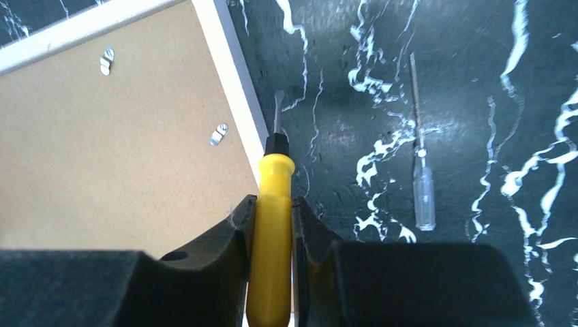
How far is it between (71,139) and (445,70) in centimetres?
33.3

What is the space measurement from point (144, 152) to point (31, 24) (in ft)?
0.47

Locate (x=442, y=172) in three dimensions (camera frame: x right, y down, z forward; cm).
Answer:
(11.7, 0.4, 22.7)

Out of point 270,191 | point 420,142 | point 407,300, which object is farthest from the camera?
point 420,142

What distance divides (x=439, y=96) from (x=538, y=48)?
6.0 centimetres

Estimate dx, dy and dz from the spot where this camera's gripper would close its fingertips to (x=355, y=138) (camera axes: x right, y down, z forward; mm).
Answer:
(59, -39, 82)

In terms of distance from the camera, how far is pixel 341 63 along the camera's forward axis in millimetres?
211

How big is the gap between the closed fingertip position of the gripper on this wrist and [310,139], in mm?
102

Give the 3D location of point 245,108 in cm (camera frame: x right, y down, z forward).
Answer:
(-3.3, -4.3, 22.1)

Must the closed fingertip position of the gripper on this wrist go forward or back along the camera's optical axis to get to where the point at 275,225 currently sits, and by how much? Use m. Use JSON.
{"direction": "back", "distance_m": 0.030}

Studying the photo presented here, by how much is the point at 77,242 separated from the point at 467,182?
420 millimetres

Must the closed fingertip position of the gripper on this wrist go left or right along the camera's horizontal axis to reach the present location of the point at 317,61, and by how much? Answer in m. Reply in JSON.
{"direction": "right", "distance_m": 0.028}

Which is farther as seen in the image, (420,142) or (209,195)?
(209,195)

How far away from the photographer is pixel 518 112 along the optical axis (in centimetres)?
19.8

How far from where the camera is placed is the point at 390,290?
0.103 feet

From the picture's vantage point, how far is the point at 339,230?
271mm

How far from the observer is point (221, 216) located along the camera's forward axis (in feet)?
0.93

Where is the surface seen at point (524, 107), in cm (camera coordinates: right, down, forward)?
(15.7, -4.0, 19.6)

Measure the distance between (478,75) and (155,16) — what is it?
232 mm

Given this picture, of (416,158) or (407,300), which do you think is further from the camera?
(416,158)

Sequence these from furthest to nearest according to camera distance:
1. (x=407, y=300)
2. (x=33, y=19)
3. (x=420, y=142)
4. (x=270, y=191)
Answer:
(x=33, y=19)
(x=420, y=142)
(x=270, y=191)
(x=407, y=300)

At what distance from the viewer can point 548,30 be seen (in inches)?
6.93

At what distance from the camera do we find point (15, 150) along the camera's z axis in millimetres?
311

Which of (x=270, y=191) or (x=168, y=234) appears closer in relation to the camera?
(x=270, y=191)

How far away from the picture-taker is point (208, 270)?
0.06m

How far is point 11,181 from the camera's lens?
0.34m

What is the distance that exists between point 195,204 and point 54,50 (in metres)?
0.17
